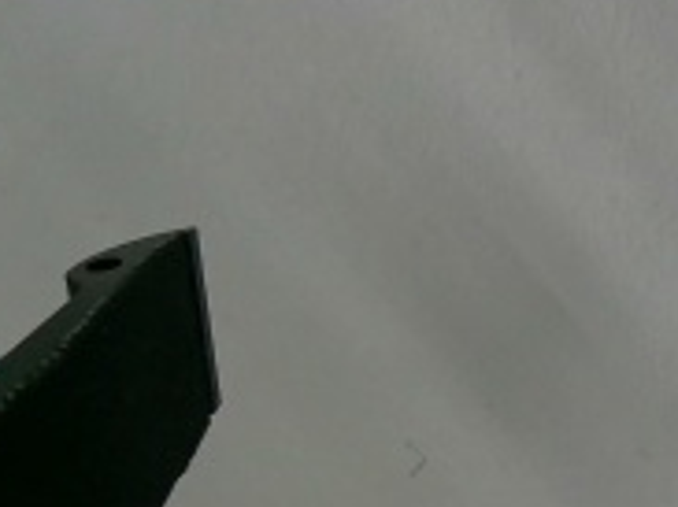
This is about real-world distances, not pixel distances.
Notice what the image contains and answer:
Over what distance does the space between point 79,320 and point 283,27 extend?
0.12 m

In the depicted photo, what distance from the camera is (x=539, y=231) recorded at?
182mm

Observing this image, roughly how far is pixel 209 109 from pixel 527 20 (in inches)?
2.97

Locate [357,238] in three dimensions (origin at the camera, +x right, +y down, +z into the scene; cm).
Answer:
(0.5, -0.4, 18.8)

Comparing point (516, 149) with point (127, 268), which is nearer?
point (127, 268)

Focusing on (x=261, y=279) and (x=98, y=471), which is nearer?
(x=98, y=471)

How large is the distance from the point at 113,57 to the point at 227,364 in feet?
0.24

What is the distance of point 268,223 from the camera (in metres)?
0.19

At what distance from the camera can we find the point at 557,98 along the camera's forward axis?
0.589ft

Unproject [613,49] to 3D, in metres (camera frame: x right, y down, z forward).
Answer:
(0.063, -0.047, 0.177)

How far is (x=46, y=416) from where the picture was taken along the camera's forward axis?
72mm

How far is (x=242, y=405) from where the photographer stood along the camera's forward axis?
0.19m

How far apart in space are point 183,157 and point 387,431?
78 mm

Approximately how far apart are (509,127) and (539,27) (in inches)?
0.95

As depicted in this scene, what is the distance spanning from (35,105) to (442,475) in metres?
0.12

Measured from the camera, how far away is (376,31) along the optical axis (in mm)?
183

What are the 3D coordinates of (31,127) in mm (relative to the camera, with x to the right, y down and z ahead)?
(-67, -29, 195)

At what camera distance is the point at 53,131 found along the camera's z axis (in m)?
0.19

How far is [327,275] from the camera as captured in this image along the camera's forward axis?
0.621ft

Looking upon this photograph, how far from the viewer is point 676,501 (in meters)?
0.18
